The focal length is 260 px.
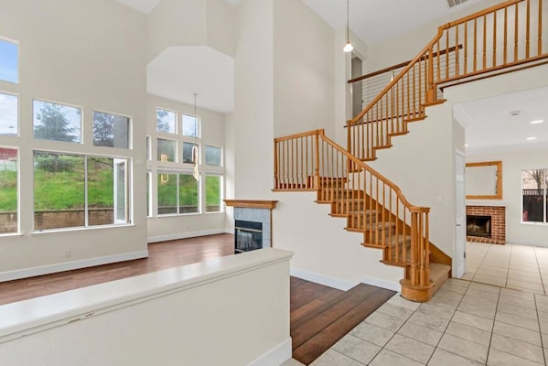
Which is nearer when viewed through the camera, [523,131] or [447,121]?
[447,121]

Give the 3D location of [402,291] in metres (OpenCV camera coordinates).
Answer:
(1.63, 1.39, 3.40)

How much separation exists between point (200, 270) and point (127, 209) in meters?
5.15

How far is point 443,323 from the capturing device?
9.07 feet

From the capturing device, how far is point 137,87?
19.4 ft

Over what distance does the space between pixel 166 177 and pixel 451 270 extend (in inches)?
289

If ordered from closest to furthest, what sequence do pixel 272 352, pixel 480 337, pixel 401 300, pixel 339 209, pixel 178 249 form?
pixel 272 352 → pixel 480 337 → pixel 401 300 → pixel 339 209 → pixel 178 249

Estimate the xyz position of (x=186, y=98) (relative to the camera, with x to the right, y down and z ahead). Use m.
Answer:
(-2.64, -2.53, 7.92)

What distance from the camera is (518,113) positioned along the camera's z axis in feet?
14.7

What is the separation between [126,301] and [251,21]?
219 inches

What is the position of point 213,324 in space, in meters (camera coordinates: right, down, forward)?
(-0.38, 0.89, 1.65)

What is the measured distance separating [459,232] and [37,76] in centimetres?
779

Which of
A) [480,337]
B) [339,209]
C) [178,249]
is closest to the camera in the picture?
[480,337]

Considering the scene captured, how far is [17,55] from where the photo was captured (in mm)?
4537

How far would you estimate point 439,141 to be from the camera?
14.0 feet

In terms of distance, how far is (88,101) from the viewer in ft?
17.3

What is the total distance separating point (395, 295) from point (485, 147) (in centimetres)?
644

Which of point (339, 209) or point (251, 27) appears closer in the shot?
point (339, 209)

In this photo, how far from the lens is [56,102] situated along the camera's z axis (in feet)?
16.2

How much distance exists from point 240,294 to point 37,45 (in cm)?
589

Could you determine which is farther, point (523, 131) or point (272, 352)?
point (523, 131)

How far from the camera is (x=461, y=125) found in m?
4.75

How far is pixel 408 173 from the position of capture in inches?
181
